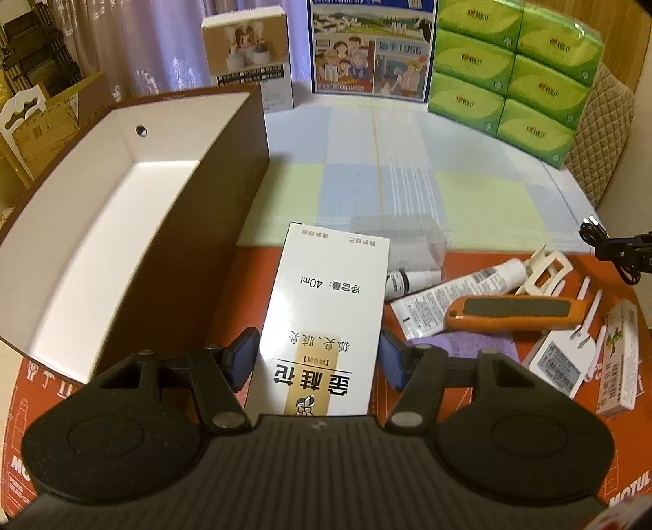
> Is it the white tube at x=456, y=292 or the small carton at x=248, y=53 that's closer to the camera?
white tube
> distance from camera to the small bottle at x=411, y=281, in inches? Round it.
10
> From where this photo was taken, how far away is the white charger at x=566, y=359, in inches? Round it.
7
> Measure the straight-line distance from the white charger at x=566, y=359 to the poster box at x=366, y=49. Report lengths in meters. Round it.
0.54
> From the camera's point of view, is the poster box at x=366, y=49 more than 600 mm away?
no
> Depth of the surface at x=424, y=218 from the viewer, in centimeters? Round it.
33
